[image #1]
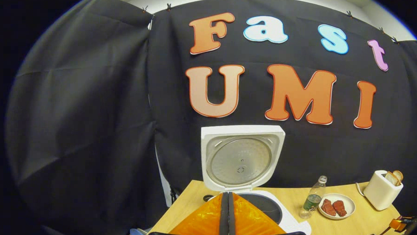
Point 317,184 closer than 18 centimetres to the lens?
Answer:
no
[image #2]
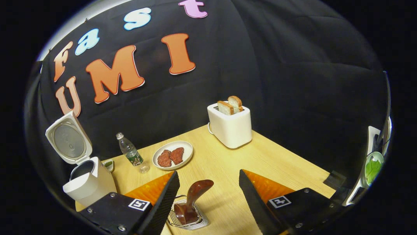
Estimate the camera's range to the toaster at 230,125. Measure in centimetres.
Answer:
43.1 centimetres
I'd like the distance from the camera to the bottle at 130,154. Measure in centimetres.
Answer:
40.6 centimetres
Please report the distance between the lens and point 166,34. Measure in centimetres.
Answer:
55.2 centimetres
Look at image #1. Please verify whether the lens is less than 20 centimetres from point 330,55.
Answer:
no
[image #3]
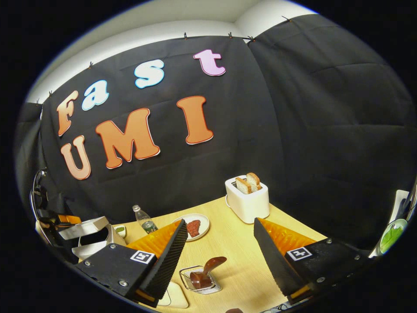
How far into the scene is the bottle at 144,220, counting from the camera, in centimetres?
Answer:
45.9 centimetres
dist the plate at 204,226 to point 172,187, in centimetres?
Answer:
33.9 centimetres
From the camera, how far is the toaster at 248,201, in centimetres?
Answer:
45.0 centimetres
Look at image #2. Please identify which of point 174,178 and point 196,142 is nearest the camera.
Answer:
point 174,178
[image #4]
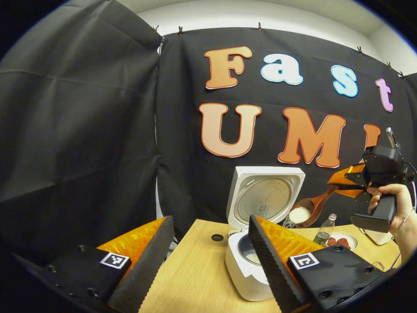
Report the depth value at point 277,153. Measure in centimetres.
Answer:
73.5 centimetres
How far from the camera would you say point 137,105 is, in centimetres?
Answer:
72.9 centimetres
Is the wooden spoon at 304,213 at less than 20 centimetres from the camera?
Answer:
no
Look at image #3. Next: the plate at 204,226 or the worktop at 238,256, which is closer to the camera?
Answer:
the worktop
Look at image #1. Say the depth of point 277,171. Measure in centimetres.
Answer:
67.5 centimetres
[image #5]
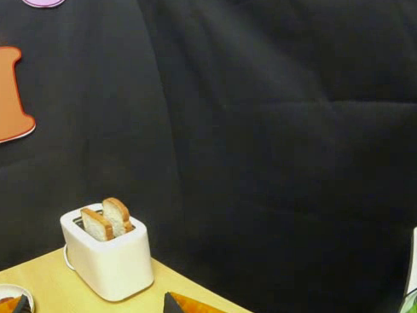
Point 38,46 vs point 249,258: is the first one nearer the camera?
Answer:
yes
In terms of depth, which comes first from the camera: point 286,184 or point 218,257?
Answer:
point 286,184
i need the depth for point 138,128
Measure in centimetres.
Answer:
89.5 centimetres
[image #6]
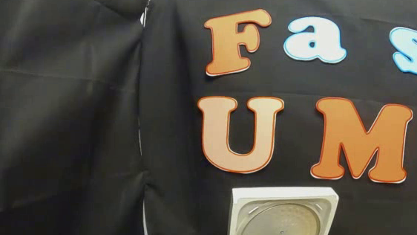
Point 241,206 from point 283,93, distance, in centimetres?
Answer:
52.2 centimetres
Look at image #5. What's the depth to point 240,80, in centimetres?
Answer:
75.6 centimetres
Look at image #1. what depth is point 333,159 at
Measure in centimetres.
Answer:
55.7 centimetres
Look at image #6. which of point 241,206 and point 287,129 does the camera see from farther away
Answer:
point 287,129
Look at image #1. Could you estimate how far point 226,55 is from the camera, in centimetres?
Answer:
70.2 centimetres
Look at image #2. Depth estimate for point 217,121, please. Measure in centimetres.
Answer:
48.9 centimetres
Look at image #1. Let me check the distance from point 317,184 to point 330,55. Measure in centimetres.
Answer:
70.6 centimetres
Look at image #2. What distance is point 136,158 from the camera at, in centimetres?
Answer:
42.1 centimetres
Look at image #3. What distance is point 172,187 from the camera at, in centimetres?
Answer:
78.4 centimetres
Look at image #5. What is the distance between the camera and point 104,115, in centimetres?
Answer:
79.5 centimetres
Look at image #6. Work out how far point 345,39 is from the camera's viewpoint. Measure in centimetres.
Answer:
74.1 centimetres
